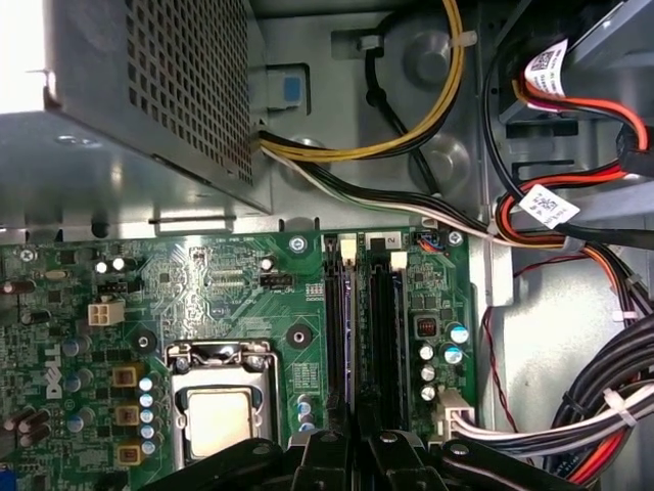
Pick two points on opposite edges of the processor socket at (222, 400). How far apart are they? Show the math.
Physical span ≈ 4.9 cm
Endpoints: (172, 405), (277, 395)
Span in the image = √((277 - 172)² + (405 - 395)²) = 105 px
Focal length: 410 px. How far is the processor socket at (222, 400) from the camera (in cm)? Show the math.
Distance from the camera = focal length × physical span / span in the image = 410 × 4.9 / 105 = 19.1 cm
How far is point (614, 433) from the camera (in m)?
0.131
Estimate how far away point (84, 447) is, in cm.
19.4
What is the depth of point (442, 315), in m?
0.185
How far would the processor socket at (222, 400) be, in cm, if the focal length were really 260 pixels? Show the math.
Distance from the camera = focal length × physical span / span in the image = 260 × 4.9 / 105 = 12.1 cm
